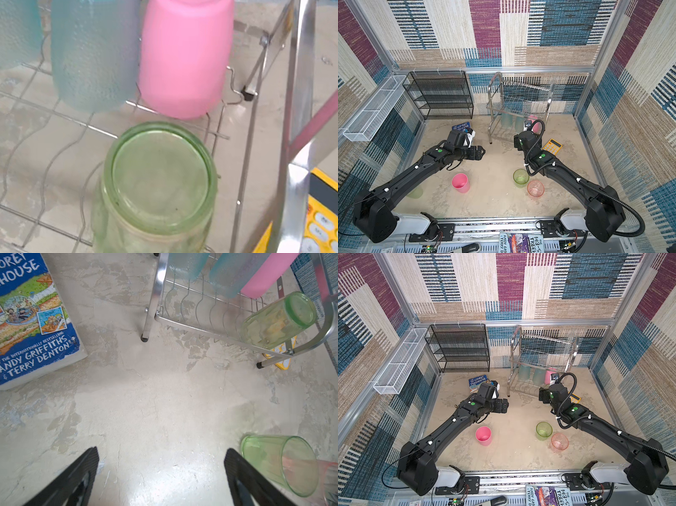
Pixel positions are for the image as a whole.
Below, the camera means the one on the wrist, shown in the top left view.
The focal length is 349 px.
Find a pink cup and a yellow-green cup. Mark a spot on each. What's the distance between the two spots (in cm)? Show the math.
Pink cup: pixel (186, 43), depth ≈ 25.2 cm
Yellow-green cup: pixel (153, 208), depth ≈ 17.5 cm
Offset in the image plane ≈ 9.2 cm
Depth offset = 25.2 - 17.5 = 7.7 cm
Straight-line distance = √(offset in the image plane² + depth offset²) = √(9.2² + 7.7²) = 12.0 cm
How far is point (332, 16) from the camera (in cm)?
48.7
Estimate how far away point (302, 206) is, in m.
0.17
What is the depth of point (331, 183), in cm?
32.5
